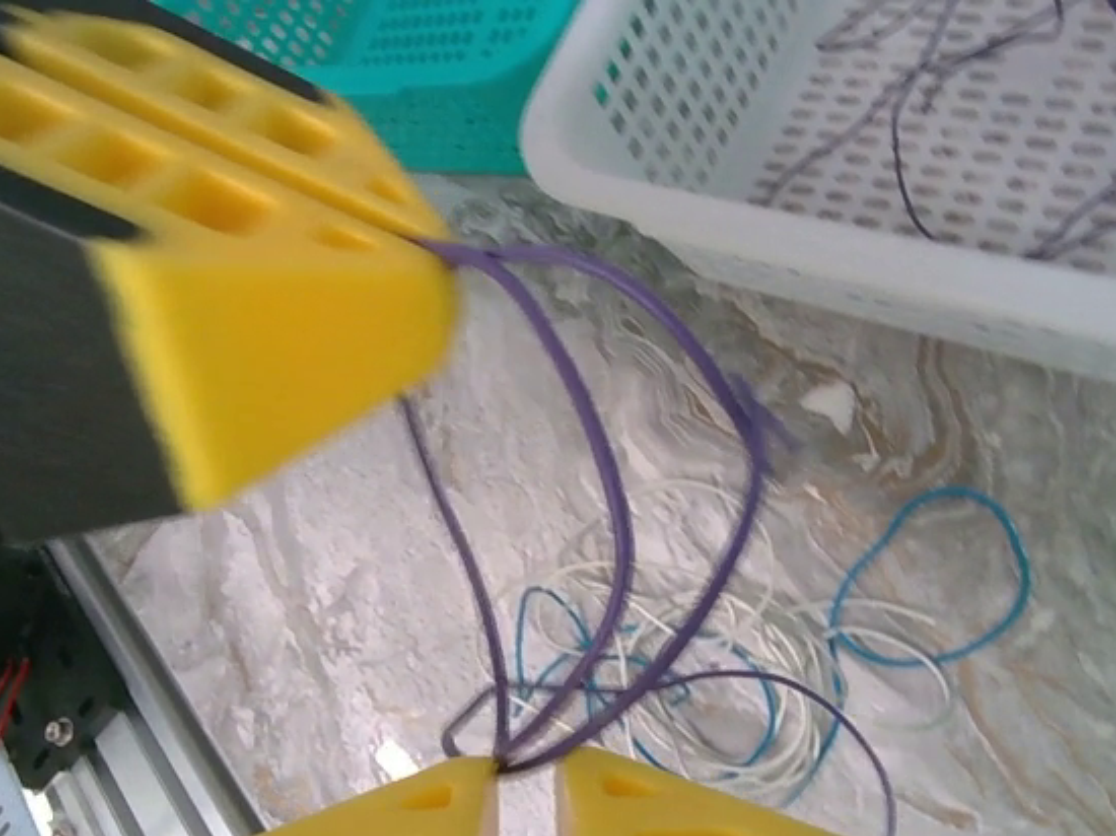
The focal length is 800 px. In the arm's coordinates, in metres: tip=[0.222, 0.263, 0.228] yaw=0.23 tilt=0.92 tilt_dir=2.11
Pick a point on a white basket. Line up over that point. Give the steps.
White basket: pixel (670, 106)
Spot straight below the gripper: (759, 818)
Error right in the image ≈ 0.010 m (measured in the arm's xy plane; from this camera angle, the point appears left of the landing spot)
Error up in the image ≈ 0.263 m
Image right, in the arm's axes = (cos(yaw), sin(yaw)) = (cos(0.23), sin(0.23)) = (0.974, 0.228)
Image up, in the arm's axes = (-sin(yaw), cos(yaw)) = (-0.228, 0.974)
Move = error right · image right + error up · image up = 0.010 · (0.974, 0.228) + 0.263 · (-0.228, 0.974) = (-0.050, 0.258) m
Target = tip + move = (0.222, 0.263) + (-0.050, 0.258) = (0.172, 0.521) m
Distance to move = √((-0.050)² + 0.258²) = 0.263 m
Already lined up (within 0.02 m)? 0.263 ≥ 0.02, so no
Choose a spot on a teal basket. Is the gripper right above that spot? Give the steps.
Teal basket: pixel (437, 72)
Spot straight below the gripper: (759, 818)
Error right in the image ≈ -0.070 m
Error up in the image ≈ 0.267 m
Image right, in the arm's axes = (cos(yaw), sin(yaw)) = (cos(0.23), sin(0.23)) = (0.974, 0.228)
Image up, in the arm's axes = (-sin(yaw), cos(yaw)) = (-0.228, 0.974)
Move = error right · image right + error up · image up = -0.070 · (0.974, 0.228) + 0.267 · (-0.228, 0.974) = (-0.129, 0.244) m
Target = tip + move = (0.222, 0.263) + (-0.129, 0.244) = (0.093, 0.507) m
Distance to move = √((-0.129)² + 0.244²) = 0.276 m
Lined up (within 0.02 m)? 0.276 ≥ 0.02, so no
